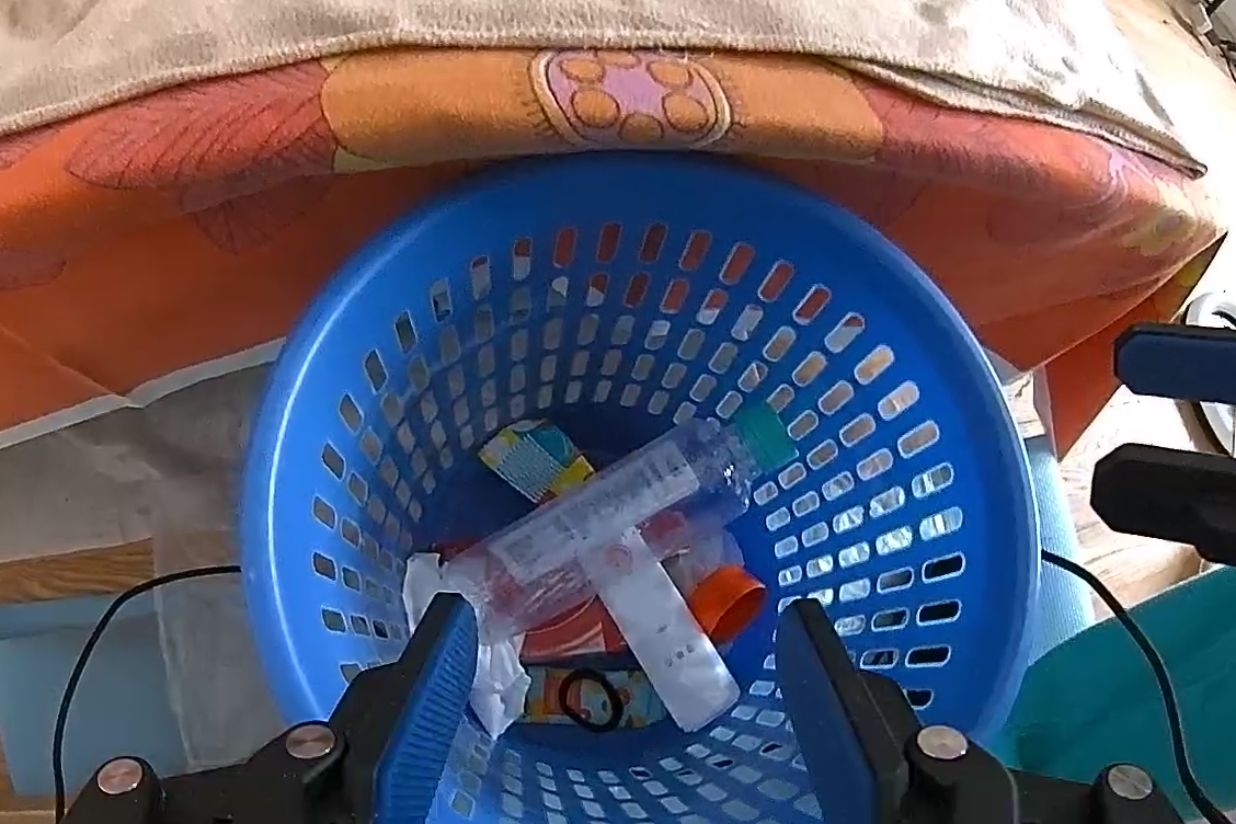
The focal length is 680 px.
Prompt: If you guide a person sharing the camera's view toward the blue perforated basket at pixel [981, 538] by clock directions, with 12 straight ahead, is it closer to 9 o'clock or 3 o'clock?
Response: 3 o'clock

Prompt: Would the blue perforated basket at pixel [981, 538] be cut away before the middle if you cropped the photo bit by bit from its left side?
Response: no

